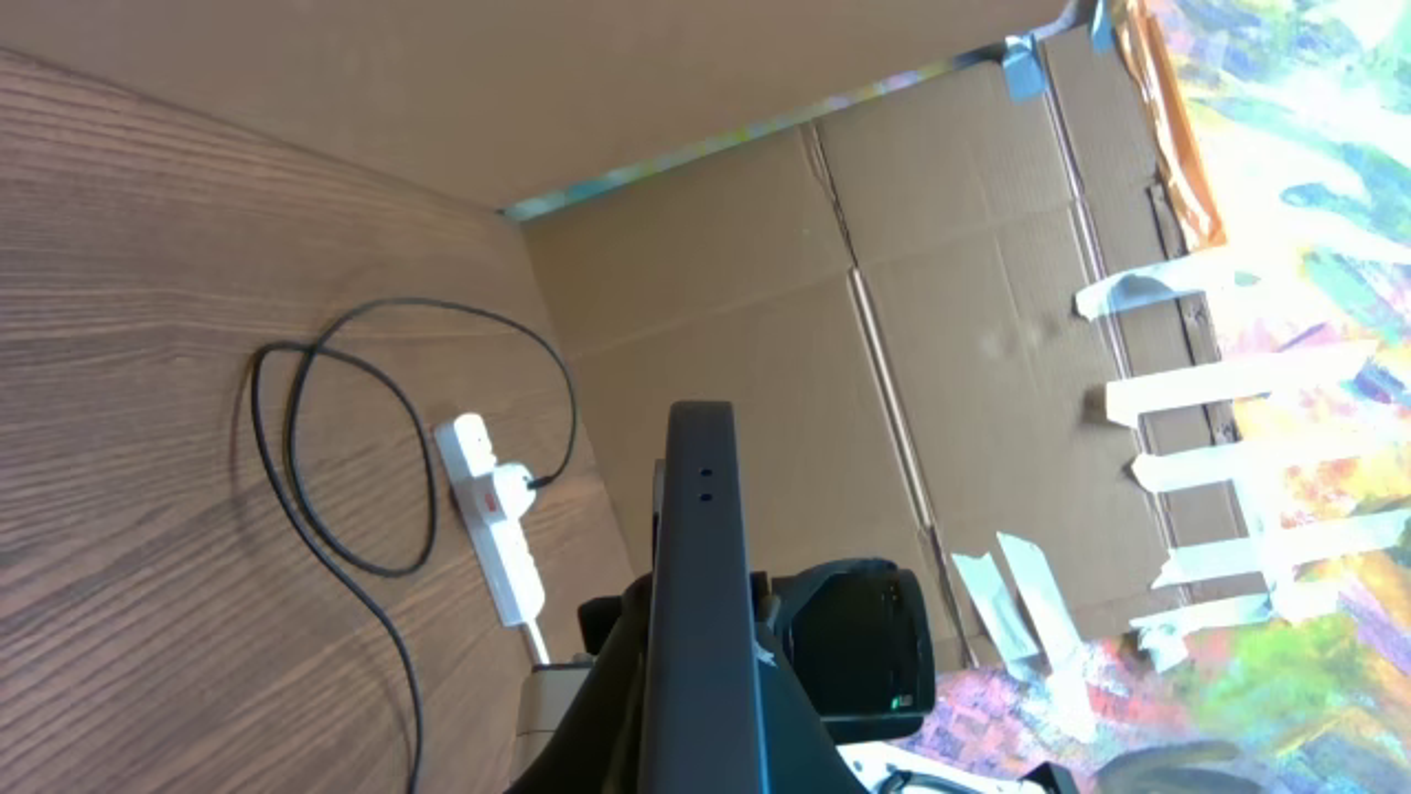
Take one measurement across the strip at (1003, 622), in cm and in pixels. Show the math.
True span ≈ 16.4 cm
Edges: (972, 559), (1021, 658)
Apparent span = √((1021 - 972)² + (658 - 559)²) = 110 px
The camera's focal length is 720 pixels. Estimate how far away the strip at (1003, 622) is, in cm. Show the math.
Distance = focal length · true span / apparent span = 720 · 16.4 / 110 = 107.3 cm
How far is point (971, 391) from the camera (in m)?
0.985
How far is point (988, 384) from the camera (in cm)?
98.1
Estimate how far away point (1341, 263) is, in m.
0.908
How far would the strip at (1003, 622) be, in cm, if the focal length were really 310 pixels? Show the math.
Distance = focal length · true span / apparent span = 310 · 16.4 / 110 = 46.2 cm
